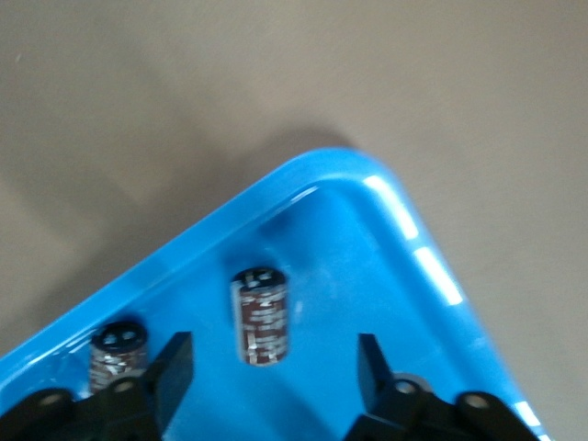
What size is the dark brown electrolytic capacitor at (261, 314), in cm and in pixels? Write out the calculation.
Real size ≈ 5.4 cm
Edge pixels: (257, 267), (266, 365)
Apparent size = sqrt((266 - 257)^2 + (365 - 267)^2) = 98 px
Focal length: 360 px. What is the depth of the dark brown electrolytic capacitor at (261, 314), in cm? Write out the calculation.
Depth = focal length * real size / apparent size = 360 * 5.4 / 98 = 19.8 cm
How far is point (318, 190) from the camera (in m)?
0.188
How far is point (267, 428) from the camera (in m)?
0.238
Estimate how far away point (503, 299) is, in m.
0.217
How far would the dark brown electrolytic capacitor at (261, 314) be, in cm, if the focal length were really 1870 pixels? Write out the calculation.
Depth = focal length * real size / apparent size = 1870 * 5.4 / 98 = 103.0 cm
